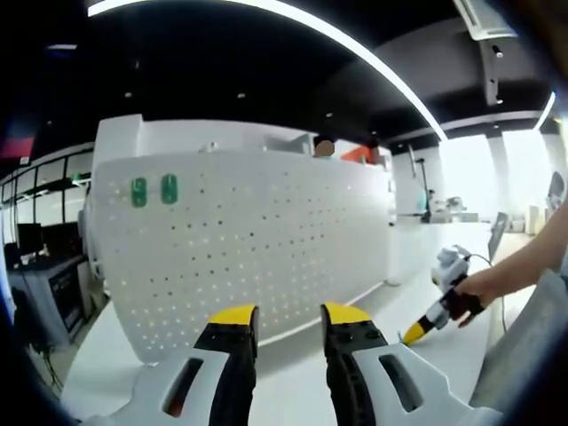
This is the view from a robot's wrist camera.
Of the point at <258, 124> and the point at <436, 280>, which one is farther from the camera? Format: JSON
Answer: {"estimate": "point at <258, 124>"}
If I'm looking through this camera, how far away is the point at <309, 229>, in cm? Format: JSON
Answer: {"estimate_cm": 37.7}
how far away is the white pegboard located at <248, 240> from the camera in this shot
[cm] Format: JSON
Answer: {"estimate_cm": 31.2}
Distance from the point at <258, 124> to the point at <386, 100>, in cm? Format: JSON
Answer: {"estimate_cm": 232.9}
Need depth of the point at <258, 274> from the camera. [cm] Format: JSON
Answer: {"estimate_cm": 32.0}
